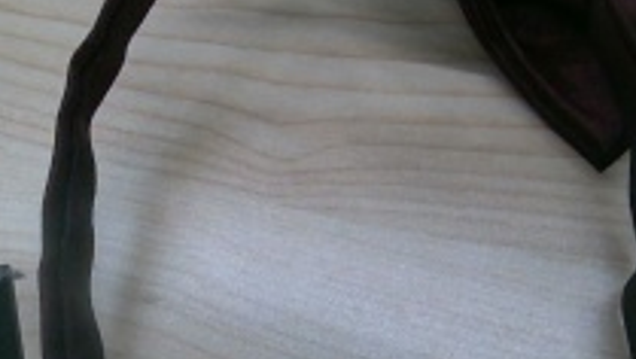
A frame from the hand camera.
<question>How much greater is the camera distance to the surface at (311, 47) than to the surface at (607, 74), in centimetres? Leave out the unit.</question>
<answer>2.5</answer>
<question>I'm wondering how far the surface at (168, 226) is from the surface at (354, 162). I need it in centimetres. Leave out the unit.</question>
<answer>4.1</answer>
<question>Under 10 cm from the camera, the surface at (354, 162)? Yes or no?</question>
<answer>No</answer>
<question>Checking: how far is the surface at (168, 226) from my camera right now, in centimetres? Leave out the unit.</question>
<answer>13.6</answer>
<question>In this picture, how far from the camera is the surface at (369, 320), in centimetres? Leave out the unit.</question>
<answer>12.2</answer>
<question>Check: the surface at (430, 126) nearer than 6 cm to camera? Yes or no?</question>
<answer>No</answer>
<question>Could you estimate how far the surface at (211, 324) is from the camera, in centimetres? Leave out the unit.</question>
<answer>12.5</answer>
